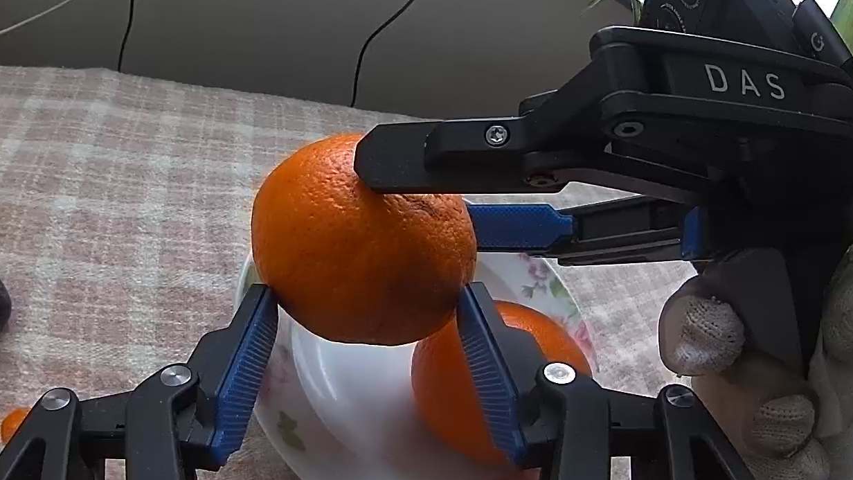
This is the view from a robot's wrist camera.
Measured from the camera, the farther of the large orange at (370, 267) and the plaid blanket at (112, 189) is the plaid blanket.
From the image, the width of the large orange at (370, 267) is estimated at 1.7 inches.
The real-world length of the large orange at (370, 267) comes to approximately 2.6 inches.
